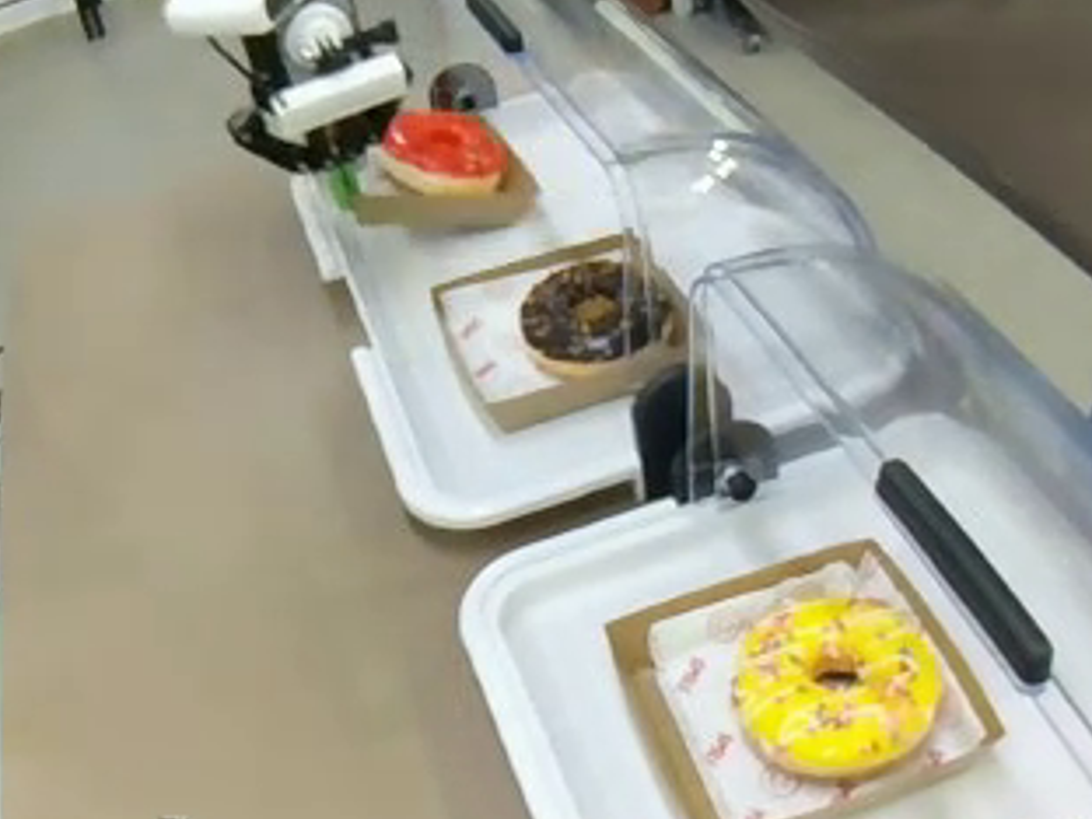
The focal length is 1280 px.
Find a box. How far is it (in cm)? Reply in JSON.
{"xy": [631, 635], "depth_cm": 59.4}
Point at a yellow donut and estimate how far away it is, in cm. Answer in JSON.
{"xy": [841, 680], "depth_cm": 55.0}
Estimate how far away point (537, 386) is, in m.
0.759
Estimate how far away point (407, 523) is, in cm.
71.2
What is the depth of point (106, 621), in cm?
69.7
